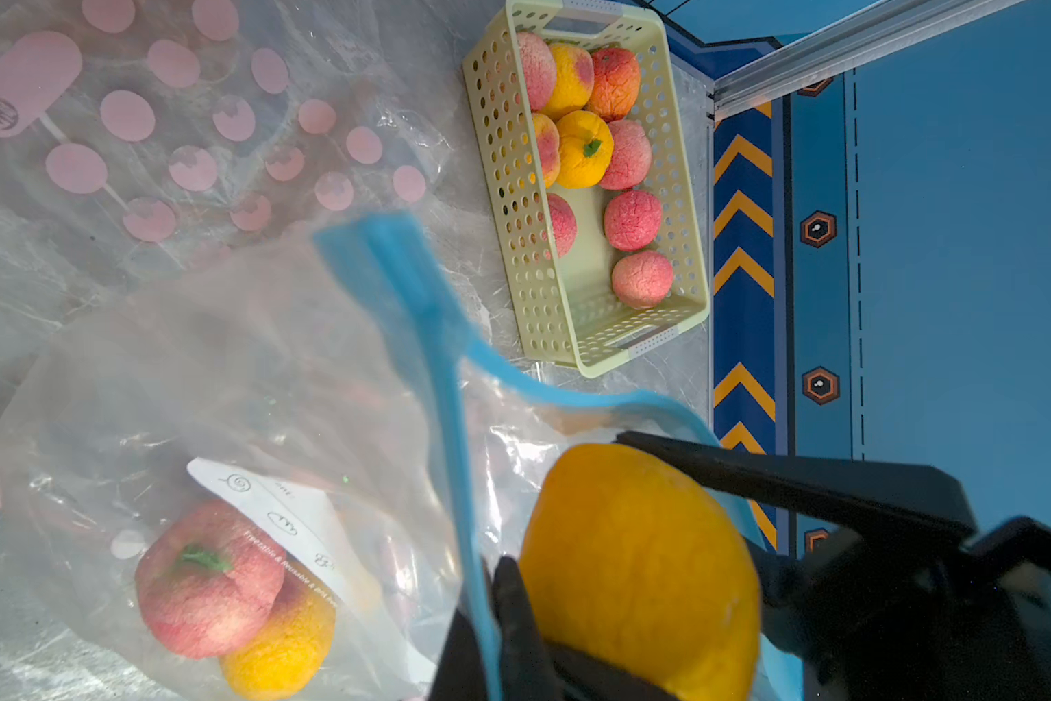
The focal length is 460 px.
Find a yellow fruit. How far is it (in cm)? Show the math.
Pixel: (636, 564)
Opposite edges: (613, 664), (696, 483)
Span in the image = √((696 - 613)² + (664 - 483)²) = 199 px
Physical span ≈ 4.1 cm
Distance = focal length · physical span / span in the image = 460 · 4.1 / 199 = 9.5 cm
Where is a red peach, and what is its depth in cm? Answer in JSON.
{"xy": [617, 76], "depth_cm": 45.8}
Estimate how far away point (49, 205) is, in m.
0.259
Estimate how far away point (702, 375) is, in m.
0.642
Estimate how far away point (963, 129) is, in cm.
51.3
